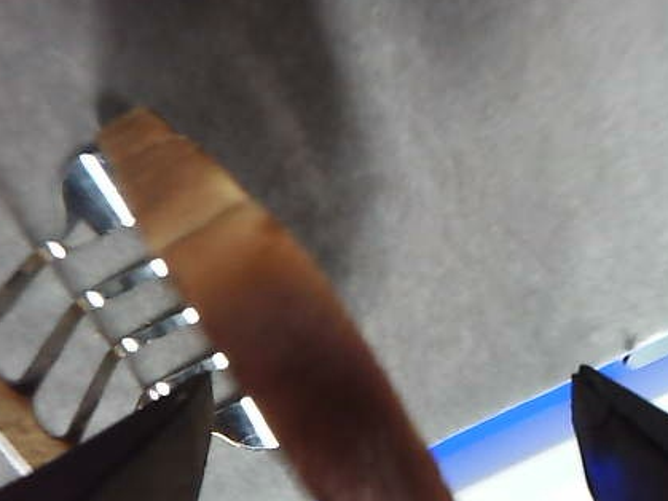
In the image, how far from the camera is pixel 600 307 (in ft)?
0.873

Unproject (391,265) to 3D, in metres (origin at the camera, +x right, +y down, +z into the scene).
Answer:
(0.020, 0.005, 0.245)

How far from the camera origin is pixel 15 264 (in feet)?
0.733

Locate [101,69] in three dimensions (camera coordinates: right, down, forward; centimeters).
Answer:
(-6.5, -5.1, 21.0)

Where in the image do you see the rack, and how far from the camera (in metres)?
(64, 343), 0.233 metres

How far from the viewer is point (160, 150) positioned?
14.5 cm

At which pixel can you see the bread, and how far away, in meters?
[303, 343], 0.105 meters

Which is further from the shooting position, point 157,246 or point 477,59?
point 477,59

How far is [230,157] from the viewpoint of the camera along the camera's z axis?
224 millimetres

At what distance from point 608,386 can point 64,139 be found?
6.51 inches

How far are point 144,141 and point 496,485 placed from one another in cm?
20.1

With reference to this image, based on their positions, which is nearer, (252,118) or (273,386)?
(273,386)

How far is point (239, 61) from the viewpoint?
216mm

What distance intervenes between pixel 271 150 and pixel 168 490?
13.3 centimetres

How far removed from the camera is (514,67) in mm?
231

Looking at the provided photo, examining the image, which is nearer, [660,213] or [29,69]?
[29,69]

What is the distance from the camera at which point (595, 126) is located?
0.794 ft

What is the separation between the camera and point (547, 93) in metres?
0.235

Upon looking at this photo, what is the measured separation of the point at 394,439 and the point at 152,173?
66 mm
